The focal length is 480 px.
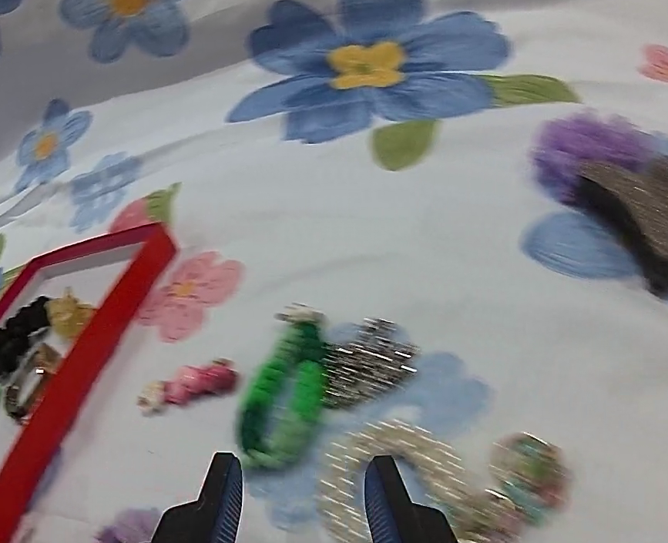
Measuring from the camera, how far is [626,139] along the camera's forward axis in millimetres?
244

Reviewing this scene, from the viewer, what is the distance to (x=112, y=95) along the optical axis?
0.529 meters

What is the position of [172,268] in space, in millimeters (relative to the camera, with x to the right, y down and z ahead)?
(-119, -4, 340)

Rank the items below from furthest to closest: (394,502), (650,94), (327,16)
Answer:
1. (327,16)
2. (650,94)
3. (394,502)

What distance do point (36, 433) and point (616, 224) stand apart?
0.351 meters

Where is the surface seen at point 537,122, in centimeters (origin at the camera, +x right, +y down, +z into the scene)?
(15.4, -11.8, 32.6)

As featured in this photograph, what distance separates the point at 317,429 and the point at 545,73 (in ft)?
1.195

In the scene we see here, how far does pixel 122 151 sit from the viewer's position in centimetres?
50.1

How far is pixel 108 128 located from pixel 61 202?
0.356ft

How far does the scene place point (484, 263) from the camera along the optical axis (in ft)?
0.799

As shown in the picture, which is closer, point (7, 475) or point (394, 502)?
point (394, 502)

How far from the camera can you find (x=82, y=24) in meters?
0.470

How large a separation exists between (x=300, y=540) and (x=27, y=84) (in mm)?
653

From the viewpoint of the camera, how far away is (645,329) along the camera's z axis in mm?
183

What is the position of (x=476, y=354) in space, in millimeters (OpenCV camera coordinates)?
(65, 36, 206)

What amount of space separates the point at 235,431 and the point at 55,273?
12.43 inches

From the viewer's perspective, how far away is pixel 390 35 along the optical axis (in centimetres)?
45.8

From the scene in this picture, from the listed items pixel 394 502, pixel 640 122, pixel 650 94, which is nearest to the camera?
pixel 394 502

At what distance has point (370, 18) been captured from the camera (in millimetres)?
467

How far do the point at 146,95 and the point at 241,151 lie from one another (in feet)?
0.704

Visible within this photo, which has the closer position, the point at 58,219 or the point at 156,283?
the point at 156,283

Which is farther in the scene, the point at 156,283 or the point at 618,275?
the point at 156,283

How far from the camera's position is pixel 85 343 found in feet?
0.881
